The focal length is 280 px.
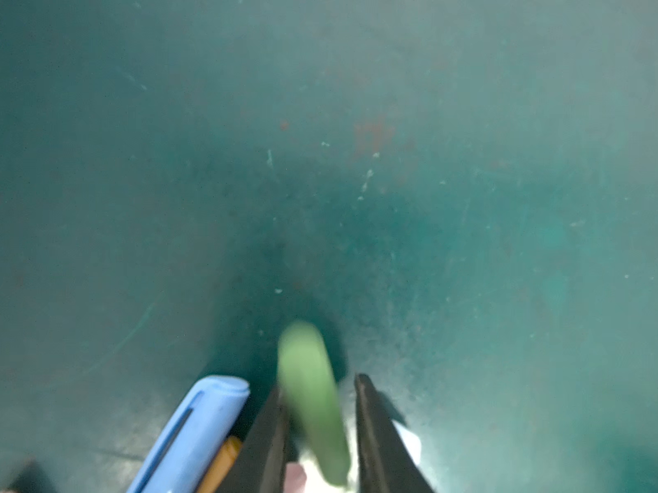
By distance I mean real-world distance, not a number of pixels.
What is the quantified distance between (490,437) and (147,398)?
13.5 cm

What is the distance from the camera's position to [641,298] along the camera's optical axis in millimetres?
145

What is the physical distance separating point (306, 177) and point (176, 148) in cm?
4.8

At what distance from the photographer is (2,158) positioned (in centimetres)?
8.5

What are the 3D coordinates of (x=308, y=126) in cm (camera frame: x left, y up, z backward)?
(0.8, 4.5, -10.8)

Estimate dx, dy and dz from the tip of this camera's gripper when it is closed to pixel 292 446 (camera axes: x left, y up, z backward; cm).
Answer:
(0.9, -1.8, -0.4)

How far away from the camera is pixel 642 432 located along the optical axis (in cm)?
14.2

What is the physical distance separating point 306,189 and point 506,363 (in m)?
0.11

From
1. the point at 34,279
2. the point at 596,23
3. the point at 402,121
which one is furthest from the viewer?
the point at 596,23

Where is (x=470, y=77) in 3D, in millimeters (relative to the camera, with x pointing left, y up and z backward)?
(-65, 73, -126)

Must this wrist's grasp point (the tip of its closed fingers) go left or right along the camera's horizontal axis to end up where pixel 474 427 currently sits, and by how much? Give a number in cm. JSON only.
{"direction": "right", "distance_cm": 6.5}

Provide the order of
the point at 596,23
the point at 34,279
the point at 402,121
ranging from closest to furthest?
the point at 34,279, the point at 402,121, the point at 596,23

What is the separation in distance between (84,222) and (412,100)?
0.13m

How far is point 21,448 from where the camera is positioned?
0.277 feet

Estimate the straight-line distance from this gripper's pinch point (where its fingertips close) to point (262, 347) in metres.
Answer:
0.03

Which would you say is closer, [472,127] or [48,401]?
[48,401]

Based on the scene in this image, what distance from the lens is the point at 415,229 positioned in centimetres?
11.7

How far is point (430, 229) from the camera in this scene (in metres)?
0.12

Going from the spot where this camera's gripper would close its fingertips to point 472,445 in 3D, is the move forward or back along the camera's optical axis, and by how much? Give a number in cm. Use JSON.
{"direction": "forward", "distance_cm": 2.5}

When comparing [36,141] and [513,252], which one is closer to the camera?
[36,141]

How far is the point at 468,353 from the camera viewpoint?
0.12 m

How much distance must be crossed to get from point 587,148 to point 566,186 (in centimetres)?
2.4

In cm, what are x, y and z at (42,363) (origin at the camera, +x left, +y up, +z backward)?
(9.1, -3.5, -8.6)

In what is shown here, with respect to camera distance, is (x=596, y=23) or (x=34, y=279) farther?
(x=596, y=23)

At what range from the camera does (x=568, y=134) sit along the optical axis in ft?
0.45

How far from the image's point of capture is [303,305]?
106mm

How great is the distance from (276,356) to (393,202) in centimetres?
7.3
